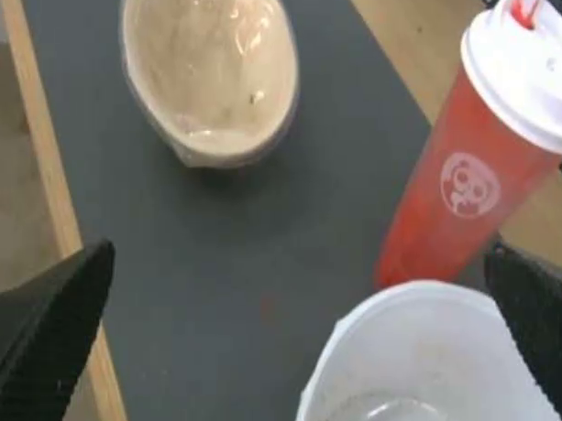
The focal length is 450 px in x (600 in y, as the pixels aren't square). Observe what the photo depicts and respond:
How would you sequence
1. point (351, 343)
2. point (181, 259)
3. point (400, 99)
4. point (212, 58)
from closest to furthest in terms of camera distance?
point (351, 343), point (181, 259), point (212, 58), point (400, 99)

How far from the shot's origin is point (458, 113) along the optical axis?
279 mm

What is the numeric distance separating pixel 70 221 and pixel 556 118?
329 mm

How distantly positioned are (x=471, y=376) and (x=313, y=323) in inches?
4.72

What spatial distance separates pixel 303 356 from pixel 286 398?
3.1 centimetres

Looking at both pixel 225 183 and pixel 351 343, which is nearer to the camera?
pixel 351 343

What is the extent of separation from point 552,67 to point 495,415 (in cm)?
18.3

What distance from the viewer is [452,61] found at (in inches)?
24.40

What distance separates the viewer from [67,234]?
33.4 centimetres

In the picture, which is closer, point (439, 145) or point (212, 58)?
point (439, 145)

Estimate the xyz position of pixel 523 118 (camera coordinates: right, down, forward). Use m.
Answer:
(0.132, -0.037, 0.250)

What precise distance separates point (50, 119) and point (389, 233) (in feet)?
0.978

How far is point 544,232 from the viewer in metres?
0.502

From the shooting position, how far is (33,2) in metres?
0.441

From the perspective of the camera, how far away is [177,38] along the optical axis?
432 mm

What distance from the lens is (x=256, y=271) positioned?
0.366 metres

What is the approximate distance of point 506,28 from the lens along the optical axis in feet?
0.901

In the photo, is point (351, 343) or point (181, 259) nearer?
point (351, 343)

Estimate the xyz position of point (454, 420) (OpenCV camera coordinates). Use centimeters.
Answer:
(13.5, 12.3, 34.3)

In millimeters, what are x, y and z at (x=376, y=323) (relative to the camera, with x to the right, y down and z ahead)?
(60, 54, 282)

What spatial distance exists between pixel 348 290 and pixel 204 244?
0.415 feet

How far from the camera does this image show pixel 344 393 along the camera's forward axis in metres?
0.317

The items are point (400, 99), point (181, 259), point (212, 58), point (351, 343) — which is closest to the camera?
point (351, 343)
